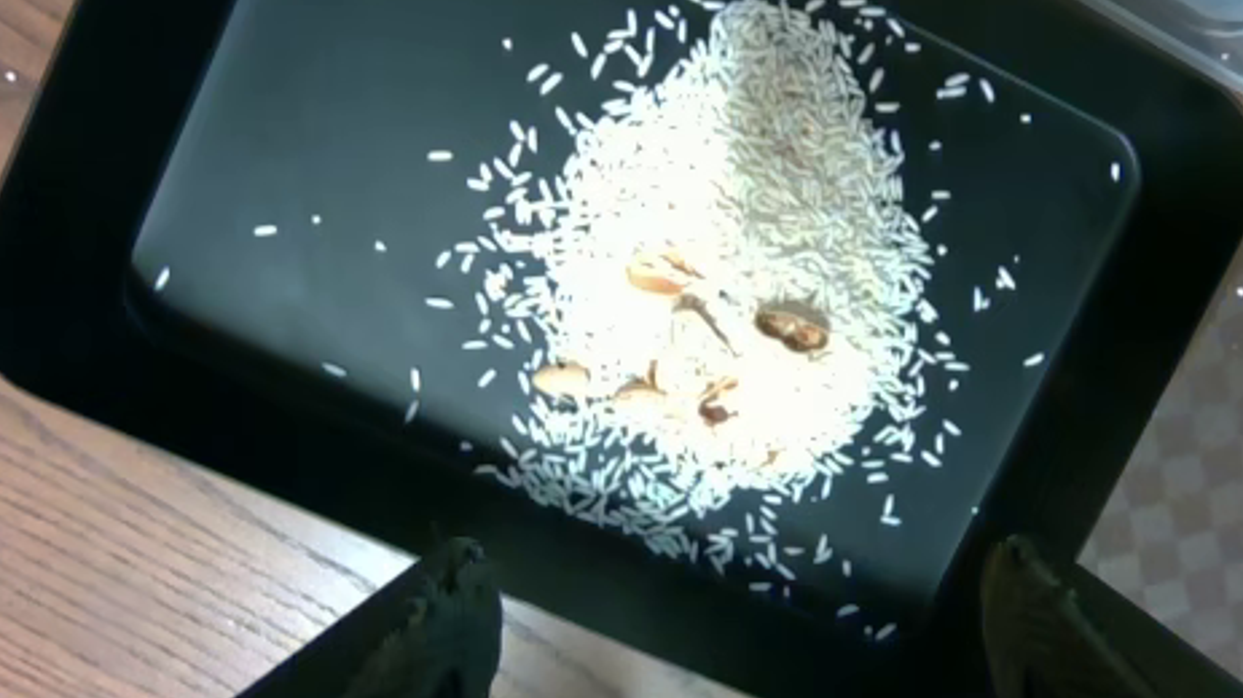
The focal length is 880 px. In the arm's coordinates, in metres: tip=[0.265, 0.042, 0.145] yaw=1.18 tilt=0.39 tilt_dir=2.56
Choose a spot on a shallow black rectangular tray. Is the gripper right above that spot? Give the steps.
Shallow black rectangular tray: at (103, 350)
Spot straight below the gripper: (686, 355)
Offset right in the image ≈ -0.152 m
Offset up in the image ≈ 0.002 m
Image right, in the arm's axes = (cos(yaw), sin(yaw)) = (cos(1.18), sin(1.18)) = (0.381, 0.925)
Image up, in the arm's axes = (-sin(yaw), cos(yaw)) = (-0.925, 0.381)
Move = offset right × image right + offset up × image up = -0.152 × (0.381, 0.925) + 0.002 × (-0.925, 0.381) = (-0.060, -0.140) m
Target = tip + move = (0.265, 0.042) + (-0.060, -0.140) = (0.205, -0.098) m
Length of the move = √((-0.060)² + (-0.140)²) = 0.152 m
Lined up (within 0.02 m)? 0.152 ≥ 0.02, so no
